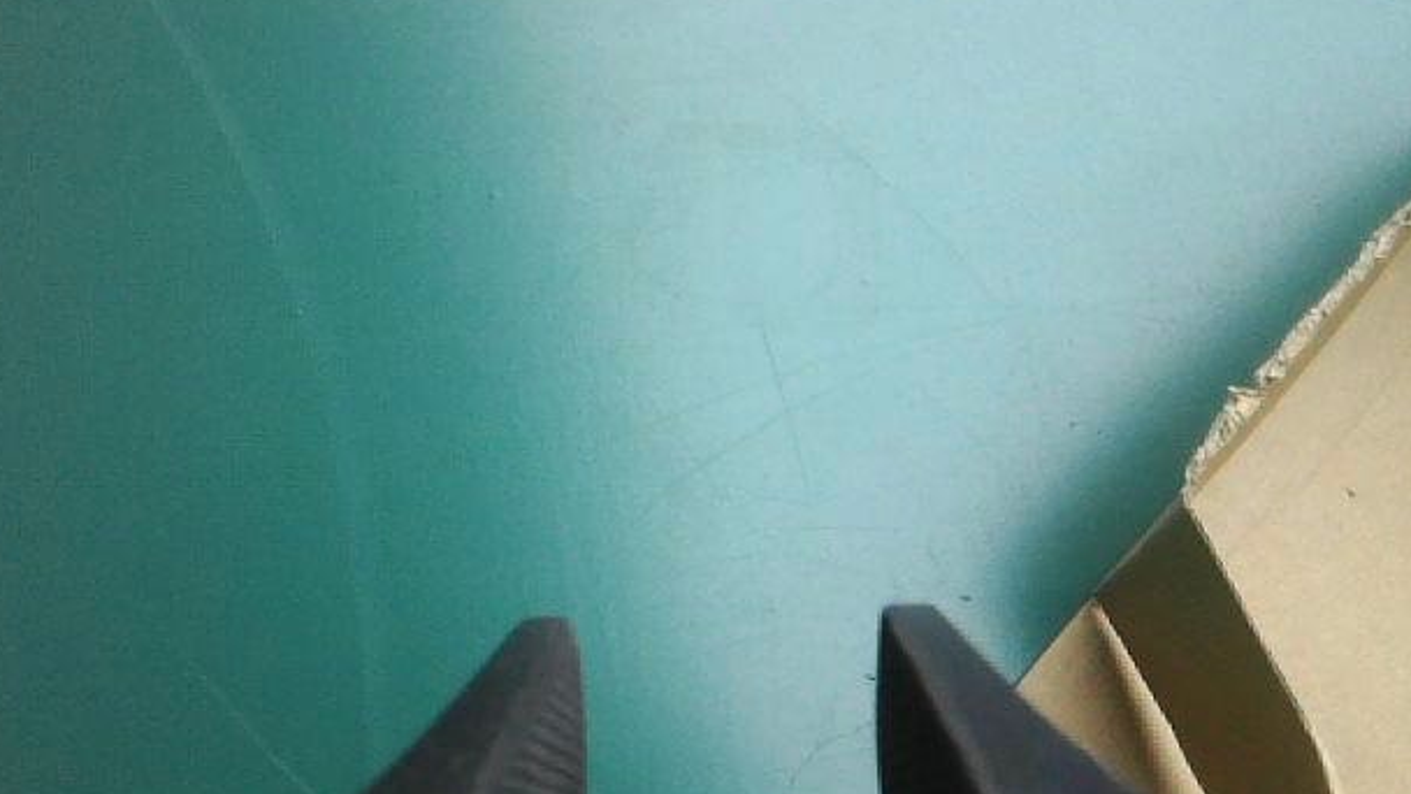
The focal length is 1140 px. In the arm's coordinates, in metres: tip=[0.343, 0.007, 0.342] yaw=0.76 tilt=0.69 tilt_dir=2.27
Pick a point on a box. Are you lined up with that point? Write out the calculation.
Box: pixel (1354, 567)
Going straight down, the gripper lands at: (683, 756)
Gap right in the image ≈ 0.229 m
Gap up in the image ≈ 0.057 m
Image right, in the arm's axes = (cos(yaw), sin(yaw)) = (cos(0.76), sin(0.76)) = (0.725, 0.689)
Image up, in the arm's axes = (-sin(yaw), cos(yaw)) = (-0.689, 0.725)
Move = gap right * image right + gap up * image up = 0.229 * (0.725, 0.689) + 0.057 * (-0.689, 0.725) = (0.127, 0.199) m
New position = tip + move = (0.343, 0.007) + (0.127, 0.199) = (0.470, 0.206) m
Distance to move = sqrt(0.127^2 + 0.199^2) = 0.236 m
Lined up (within 0.02 m)? 0.236 >= 0.02, so no
